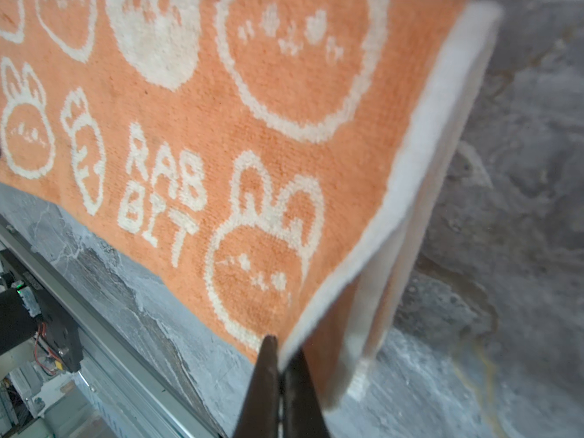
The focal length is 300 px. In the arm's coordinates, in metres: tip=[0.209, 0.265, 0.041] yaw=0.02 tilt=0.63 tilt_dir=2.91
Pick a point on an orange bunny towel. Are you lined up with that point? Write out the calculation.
Orange bunny towel: at (235, 118)
Where the gripper would land if lowered vertically: (289, 333)
Error right in the image ≈ -0.024 m
Error up in the image ≈ 0.065 m
Image right, in the arm's axes = (cos(yaw), sin(yaw)) = (cos(0.02), sin(0.02)) = (1.000, 0.020)
Image up, in the arm's axes = (-sin(yaw), cos(yaw)) = (-0.020, 1.000)
Move = error right × image right + error up × image up = -0.024 × (1.000, 0.020) + 0.065 × (-0.020, 1.000) = (-0.025, 0.065) m
Goal = tip + move = (0.209, 0.265) + (-0.025, 0.065) = (0.184, 0.330) m
Length of the move = √((-0.025)² + 0.065²) = 0.070 m
Lined up (within 0.02 m)? 0.070 ≥ 0.02, so no
